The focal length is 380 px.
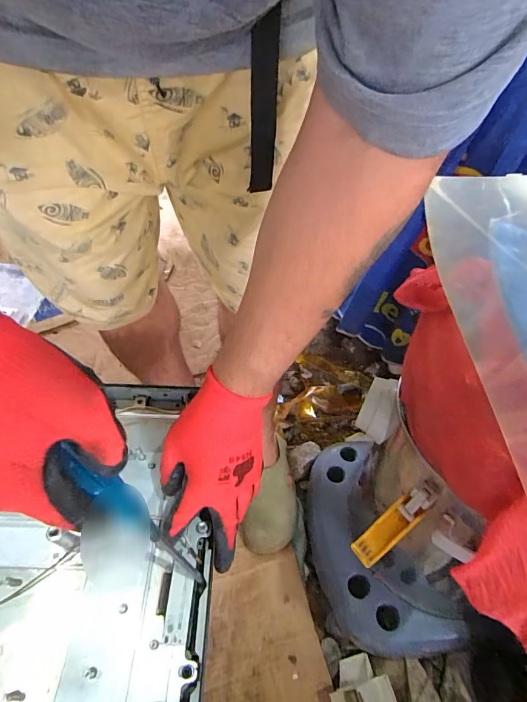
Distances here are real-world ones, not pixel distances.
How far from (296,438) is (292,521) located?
0.19 m

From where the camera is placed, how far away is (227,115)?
0.37 meters

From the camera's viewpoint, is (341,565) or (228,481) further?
(341,565)

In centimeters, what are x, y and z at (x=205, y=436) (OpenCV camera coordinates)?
(-5.3, 7.9, 35.5)

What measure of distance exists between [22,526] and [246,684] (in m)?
0.47

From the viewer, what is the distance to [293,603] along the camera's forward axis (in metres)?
0.67

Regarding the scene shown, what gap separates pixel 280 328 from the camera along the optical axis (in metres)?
0.30

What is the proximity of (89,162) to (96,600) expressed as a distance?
16.70 inches

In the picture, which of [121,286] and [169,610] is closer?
[169,610]

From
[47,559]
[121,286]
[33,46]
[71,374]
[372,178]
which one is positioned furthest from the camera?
[121,286]

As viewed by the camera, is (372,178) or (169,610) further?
(169,610)

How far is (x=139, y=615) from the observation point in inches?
14.17

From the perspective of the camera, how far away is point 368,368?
97.4 centimetres

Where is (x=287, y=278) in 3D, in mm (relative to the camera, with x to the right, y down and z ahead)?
(17, -51, 273)

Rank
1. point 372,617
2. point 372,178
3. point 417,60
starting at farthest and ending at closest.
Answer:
point 372,617
point 372,178
point 417,60

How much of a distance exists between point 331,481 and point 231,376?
0.49 meters

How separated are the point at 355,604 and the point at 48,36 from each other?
2.545 ft

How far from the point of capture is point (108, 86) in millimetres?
321

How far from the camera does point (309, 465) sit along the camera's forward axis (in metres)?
0.80

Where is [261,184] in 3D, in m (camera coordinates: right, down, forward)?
(-0.002, -0.162, 0.374)

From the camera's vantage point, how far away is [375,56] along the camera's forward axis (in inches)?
6.89

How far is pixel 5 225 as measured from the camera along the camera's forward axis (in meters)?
0.42

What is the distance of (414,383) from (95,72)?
43.6 centimetres
